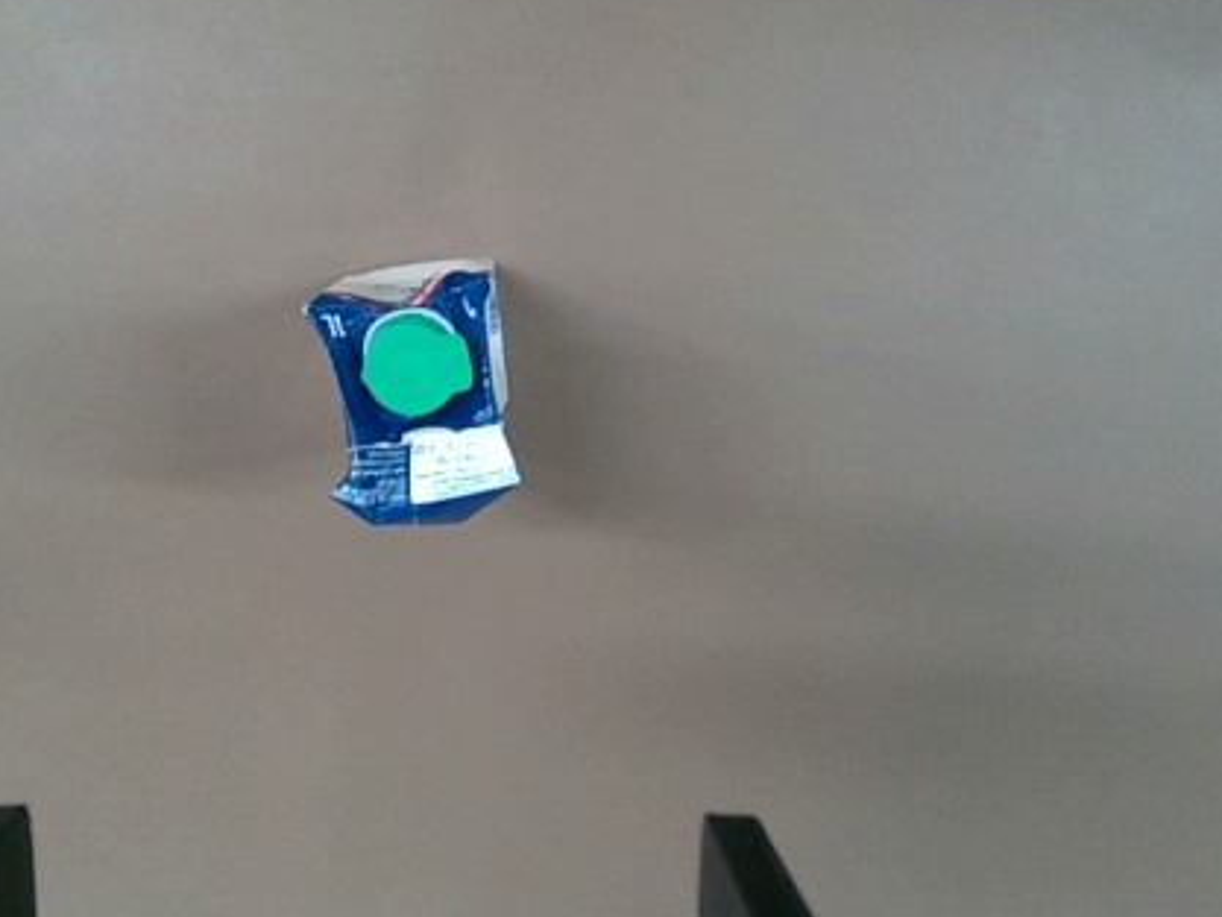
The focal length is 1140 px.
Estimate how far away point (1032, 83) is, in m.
0.522
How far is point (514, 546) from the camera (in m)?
0.569
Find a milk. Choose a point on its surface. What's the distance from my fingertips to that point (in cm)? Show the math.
Where the fingertips would meet: at (378, 842), depth ≈ 16.4 cm
Milk: at (417, 394), depth ≈ 35.6 cm
Forward = object depth - fingertip depth = 35.6 - 16.4 = 19.2 cm
Right of the fingertips ≈ 0.0 cm
Down from the fingertips ≈ -7.1 cm
Total distance = √(forward² + right² + down²) = √(19.2² + 0.0² + (-7.1)²) = 20.5 cm
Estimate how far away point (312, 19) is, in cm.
53.1
